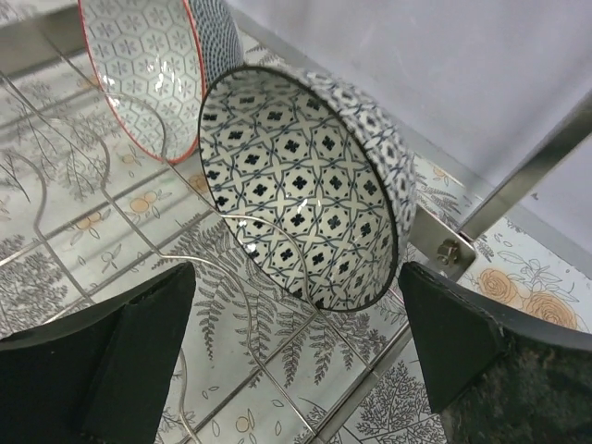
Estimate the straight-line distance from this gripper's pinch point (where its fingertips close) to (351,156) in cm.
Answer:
7.0

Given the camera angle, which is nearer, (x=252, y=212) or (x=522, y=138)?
(x=252, y=212)

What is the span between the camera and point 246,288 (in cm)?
23.3

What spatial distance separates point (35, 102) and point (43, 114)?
0.016 meters

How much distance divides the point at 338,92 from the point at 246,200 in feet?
0.327

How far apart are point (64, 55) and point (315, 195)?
0.198 meters

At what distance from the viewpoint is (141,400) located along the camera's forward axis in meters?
0.101

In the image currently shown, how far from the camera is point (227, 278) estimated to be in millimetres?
234

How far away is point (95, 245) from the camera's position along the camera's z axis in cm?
23.3

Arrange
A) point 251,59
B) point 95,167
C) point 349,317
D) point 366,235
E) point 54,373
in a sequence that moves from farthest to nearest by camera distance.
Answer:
1. point 251,59
2. point 95,167
3. point 349,317
4. point 366,235
5. point 54,373

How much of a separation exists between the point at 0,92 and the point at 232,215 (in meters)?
0.240

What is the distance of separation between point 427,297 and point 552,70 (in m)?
0.217

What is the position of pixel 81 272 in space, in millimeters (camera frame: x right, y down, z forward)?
(-135, 29, 223)

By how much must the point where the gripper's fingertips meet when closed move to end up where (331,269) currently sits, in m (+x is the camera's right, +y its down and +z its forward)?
(0.017, 0.004, 0.039)

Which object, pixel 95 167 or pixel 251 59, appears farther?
pixel 251 59

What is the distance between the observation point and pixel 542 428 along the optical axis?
67 millimetres

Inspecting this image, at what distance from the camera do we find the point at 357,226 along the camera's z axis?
194 millimetres

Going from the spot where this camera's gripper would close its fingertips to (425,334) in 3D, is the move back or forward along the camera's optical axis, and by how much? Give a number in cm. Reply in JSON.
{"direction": "back", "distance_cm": 2.6}

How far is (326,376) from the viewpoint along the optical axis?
21.2 cm

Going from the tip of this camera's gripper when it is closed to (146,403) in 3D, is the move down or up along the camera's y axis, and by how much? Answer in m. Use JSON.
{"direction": "down", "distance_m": 0.033}

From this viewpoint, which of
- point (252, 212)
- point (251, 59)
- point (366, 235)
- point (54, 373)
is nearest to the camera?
point (54, 373)

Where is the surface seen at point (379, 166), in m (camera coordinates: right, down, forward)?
(0.025, -0.019, 0.113)

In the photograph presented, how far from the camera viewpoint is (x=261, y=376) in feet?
0.679

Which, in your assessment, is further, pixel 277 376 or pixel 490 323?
pixel 277 376

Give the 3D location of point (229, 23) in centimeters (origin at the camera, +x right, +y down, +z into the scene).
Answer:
(-3.5, -10.1, 17.9)

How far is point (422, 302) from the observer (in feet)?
0.417

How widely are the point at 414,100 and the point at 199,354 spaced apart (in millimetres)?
273
